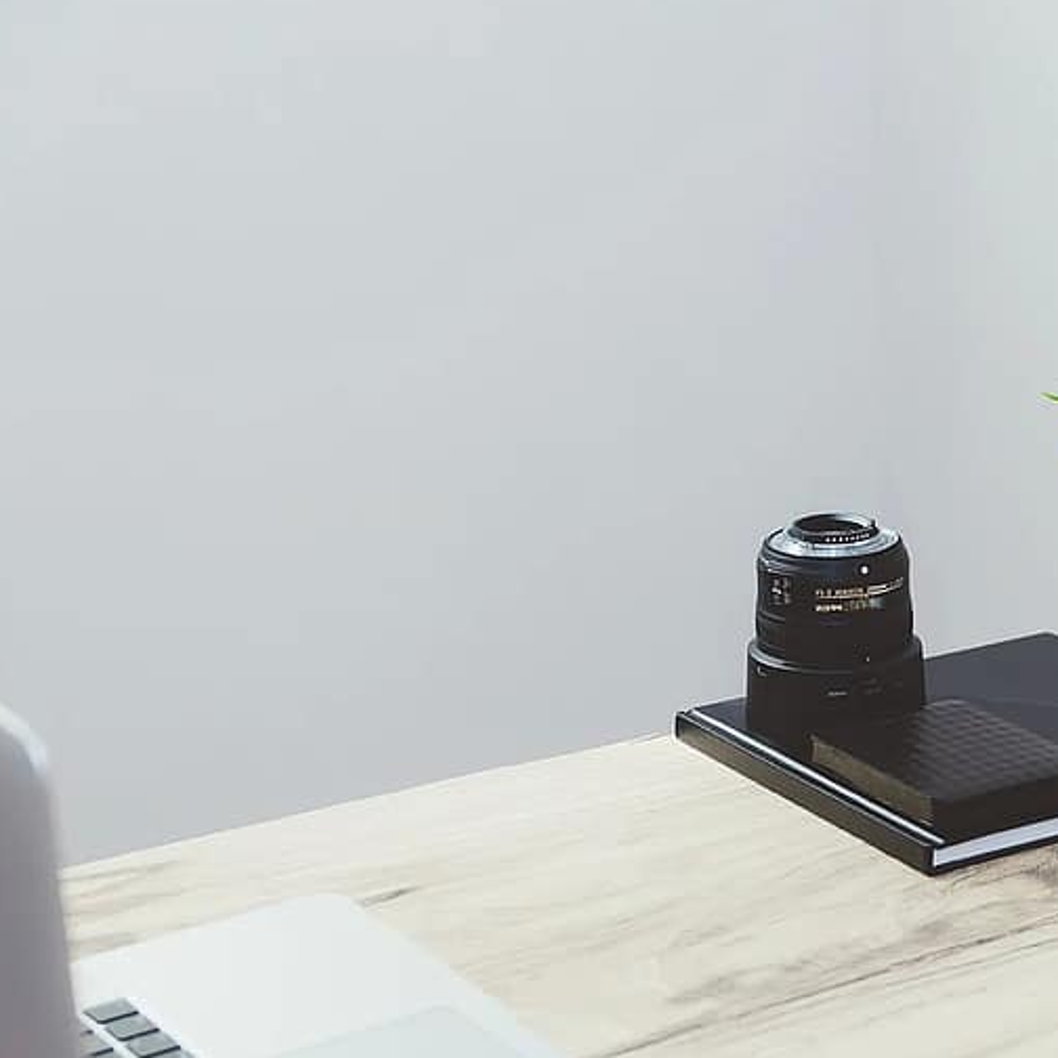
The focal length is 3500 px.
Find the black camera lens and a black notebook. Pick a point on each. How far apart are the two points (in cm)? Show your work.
Black camera lens: at (832, 626), depth ≈ 159.6 cm
Black notebook: at (1033, 695), depth ≈ 167.5 cm
Offset in the image plane ≈ 10.2 cm
Depth offset = 167.5 − 159.6 = 7.9 cm
Total distance = √(offset in the image plane² + depth offset²) = √(10.2² + 7.9²) = 12.9 cm
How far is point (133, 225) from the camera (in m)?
2.17
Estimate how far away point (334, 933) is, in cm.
143.8
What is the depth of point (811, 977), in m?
1.41
